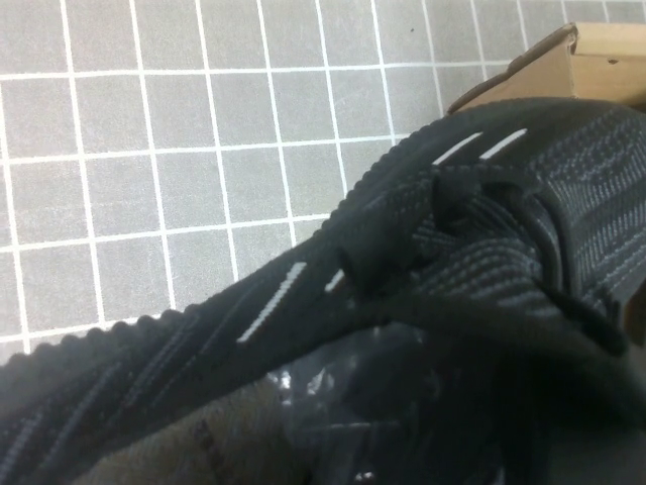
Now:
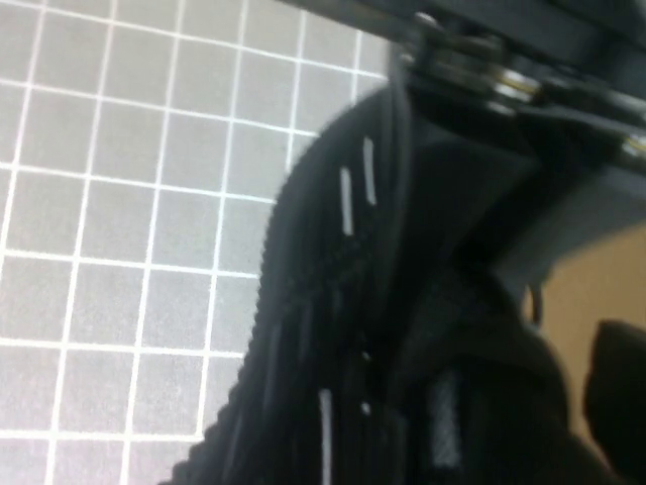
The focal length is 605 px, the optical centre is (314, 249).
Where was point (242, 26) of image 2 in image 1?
[143, 49]
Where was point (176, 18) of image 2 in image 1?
[70, 56]
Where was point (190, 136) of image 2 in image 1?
[115, 179]
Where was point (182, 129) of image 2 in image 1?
[105, 174]
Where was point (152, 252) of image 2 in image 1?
[104, 309]
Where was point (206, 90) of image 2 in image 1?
[120, 126]
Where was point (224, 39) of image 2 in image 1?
[127, 67]
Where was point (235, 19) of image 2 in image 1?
[134, 43]
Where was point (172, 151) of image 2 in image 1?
[99, 199]
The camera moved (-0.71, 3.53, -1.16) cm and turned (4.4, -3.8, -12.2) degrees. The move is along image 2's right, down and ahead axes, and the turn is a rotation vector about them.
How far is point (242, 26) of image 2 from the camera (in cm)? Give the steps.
Match in image 1: (143, 49)
Lens distortion: small
Corrected for the turn = (143, 49) rotated by (-4.4, 3.8, 12.2) degrees = (228, 75)
Disparity in y = 75 - 26 = 49 px
Pixels from centre = 75 - 249 = -174 px
Depth = (focal length * move down - pixels from centre * move ahead) / disparity = (605 * 3.53 - (-174) * (-1.16)) / 49 = (2135.65 - 201.84) / 49 = 1933.81 / 49 = 39.5 cm
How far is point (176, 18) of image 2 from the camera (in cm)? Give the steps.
Match in image 1: (70, 56)
Lens distortion: small
Corrected for the turn = (70, 56) rotated by (-4.4, 3.8, 12.2) degrees = (159, 69)
Disparity in y = 69 - 18 = 51 px
Pixels from centre = 69 - 249 = -180 px
Depth = (focal length * move down - pixels from centre * move ahead) / disparity = (605 * 3.53 - (-180) * (-1.16)) / 51 = (2135.65 - 208.8) / 51 = 1926.85 / 51 = 37.8 cm
